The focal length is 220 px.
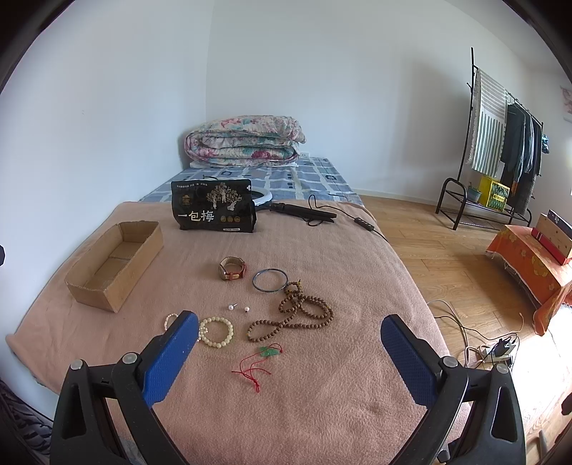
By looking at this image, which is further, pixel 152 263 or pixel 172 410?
pixel 152 263

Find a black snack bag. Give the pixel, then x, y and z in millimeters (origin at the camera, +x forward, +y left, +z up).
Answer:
(213, 211), at (569, 199, 100)

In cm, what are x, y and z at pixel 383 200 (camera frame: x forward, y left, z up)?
(183.8, -87.9, 43.8)

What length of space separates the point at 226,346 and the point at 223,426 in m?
0.13

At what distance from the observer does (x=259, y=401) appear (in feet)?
0.78

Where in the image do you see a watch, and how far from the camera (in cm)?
(232, 269), 45.9 cm

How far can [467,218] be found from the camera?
1681mm

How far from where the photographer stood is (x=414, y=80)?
1.26m

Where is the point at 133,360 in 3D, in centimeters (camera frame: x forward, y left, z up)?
(6.2, 6.0, -4.3)

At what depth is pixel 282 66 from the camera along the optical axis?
50.76 inches

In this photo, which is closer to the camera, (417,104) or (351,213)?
(351,213)

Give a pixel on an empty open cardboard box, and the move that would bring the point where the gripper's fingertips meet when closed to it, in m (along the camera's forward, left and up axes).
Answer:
(116, 263), offset (0.307, 0.435, -0.001)

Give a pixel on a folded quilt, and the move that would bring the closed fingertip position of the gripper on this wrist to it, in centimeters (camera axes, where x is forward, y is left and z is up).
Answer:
(245, 141), offset (108.6, 25.6, 68.7)

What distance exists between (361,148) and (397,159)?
0.37m

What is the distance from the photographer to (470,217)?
1701 millimetres

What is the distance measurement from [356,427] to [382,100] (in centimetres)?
203.3

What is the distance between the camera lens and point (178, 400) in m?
0.22

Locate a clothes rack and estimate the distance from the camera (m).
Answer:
(463,197), 1.321 m

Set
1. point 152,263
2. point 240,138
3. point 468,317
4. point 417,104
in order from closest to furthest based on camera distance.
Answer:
1. point 152,263
2. point 468,317
3. point 240,138
4. point 417,104

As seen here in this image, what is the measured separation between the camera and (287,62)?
126.9 cm

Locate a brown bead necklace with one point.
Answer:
[297, 315]

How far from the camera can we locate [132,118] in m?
0.66

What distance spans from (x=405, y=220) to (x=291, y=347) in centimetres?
156.1
